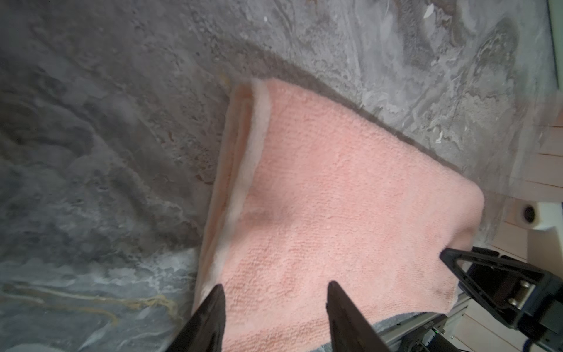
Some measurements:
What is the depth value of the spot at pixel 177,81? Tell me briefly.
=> The camera is 8.7cm from the spot at pixel 177,81.
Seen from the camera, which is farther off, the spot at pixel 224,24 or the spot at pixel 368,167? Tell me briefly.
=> I'd go with the spot at pixel 368,167.
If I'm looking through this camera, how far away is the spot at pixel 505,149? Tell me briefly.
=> The depth is 33.8cm.
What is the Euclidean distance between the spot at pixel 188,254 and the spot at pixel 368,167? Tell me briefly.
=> Straight line: 13.0cm.
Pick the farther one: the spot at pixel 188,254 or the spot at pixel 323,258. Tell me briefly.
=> The spot at pixel 323,258 lies farther out.
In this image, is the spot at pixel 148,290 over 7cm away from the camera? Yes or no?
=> yes
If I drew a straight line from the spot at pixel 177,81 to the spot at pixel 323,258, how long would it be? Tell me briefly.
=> I get 13.4cm.
